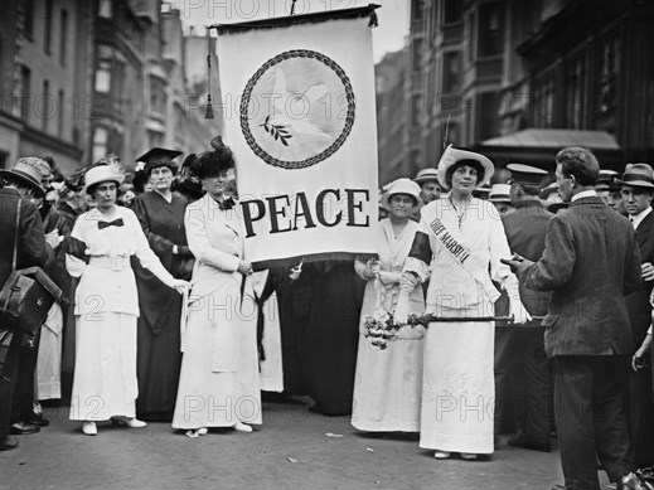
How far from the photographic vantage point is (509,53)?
105ft

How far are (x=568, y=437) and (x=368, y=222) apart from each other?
7.93 feet

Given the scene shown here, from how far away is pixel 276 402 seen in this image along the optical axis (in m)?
8.95

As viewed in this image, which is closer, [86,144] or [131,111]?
[86,144]

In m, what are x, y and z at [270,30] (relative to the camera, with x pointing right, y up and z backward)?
(-0.45, 1.70, -7.05)

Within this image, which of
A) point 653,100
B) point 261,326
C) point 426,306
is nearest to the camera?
point 426,306

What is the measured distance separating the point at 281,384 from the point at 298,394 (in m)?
0.37

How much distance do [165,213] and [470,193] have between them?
9.16 ft

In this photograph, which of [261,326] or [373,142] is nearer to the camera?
[373,142]

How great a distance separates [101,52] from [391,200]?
34.6 metres

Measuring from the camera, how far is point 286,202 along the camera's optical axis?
7018mm

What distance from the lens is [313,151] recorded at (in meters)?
7.02

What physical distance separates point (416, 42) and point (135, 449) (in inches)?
1482

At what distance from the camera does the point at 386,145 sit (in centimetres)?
6226

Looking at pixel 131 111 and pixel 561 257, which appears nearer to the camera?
pixel 561 257

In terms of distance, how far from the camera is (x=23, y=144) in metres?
27.2

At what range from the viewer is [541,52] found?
27.4m

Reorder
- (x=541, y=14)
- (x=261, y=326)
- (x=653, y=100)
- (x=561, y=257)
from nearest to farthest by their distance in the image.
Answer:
(x=561, y=257) → (x=261, y=326) → (x=653, y=100) → (x=541, y=14)

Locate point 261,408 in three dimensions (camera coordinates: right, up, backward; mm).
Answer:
(-573, -1433, -7764)

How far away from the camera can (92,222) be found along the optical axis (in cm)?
717

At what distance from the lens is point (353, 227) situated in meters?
7.01

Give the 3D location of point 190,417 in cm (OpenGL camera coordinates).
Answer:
(-108, -136, -700)

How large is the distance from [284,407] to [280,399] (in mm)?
355
